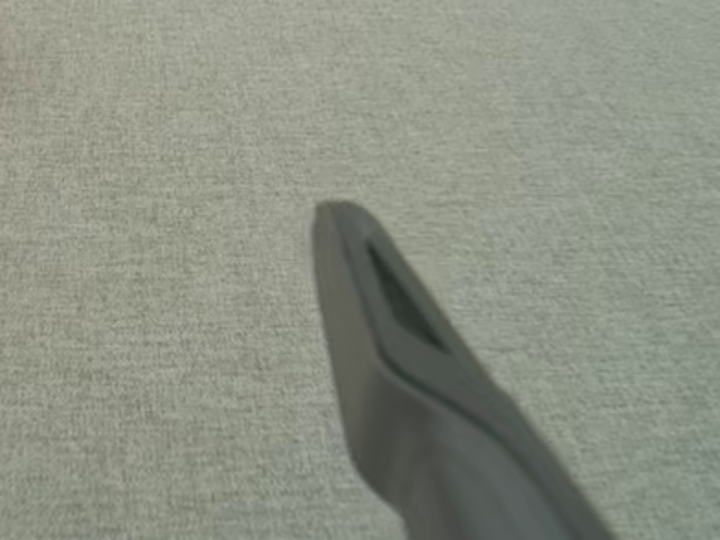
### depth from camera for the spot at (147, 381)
20.3cm

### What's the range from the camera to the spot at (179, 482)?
19.0cm

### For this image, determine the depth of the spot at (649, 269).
26.5cm

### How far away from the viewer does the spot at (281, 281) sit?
23.2cm

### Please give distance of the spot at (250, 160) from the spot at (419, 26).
10.7cm

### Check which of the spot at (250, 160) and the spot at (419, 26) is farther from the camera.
The spot at (419, 26)

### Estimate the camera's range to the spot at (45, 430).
18.9cm

